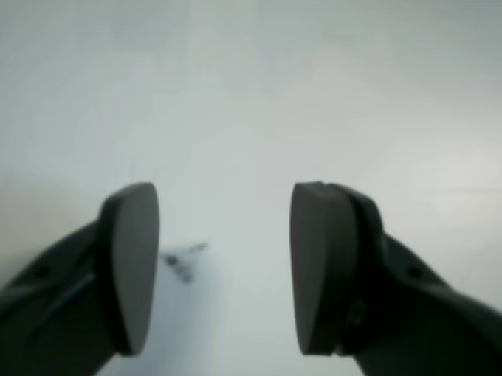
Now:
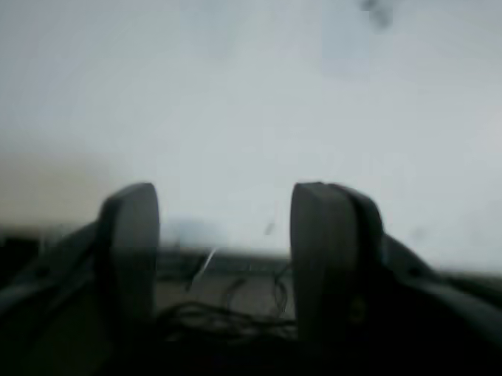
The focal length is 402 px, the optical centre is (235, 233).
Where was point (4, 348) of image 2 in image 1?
on the gripper
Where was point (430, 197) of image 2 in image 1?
out of view
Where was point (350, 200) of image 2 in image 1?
on the gripper
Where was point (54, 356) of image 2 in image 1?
on the gripper
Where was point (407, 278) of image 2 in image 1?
on the gripper
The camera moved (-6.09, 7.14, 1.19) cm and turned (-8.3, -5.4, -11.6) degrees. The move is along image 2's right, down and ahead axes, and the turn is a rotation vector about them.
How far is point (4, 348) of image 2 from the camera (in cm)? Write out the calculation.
In image 1: it moves with the camera, so can't triangulate
Estimated depth: about 6.2 cm
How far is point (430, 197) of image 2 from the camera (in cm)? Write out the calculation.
In image 1: out of view, so can't triangulate
Estimated depth: about 14.3 cm
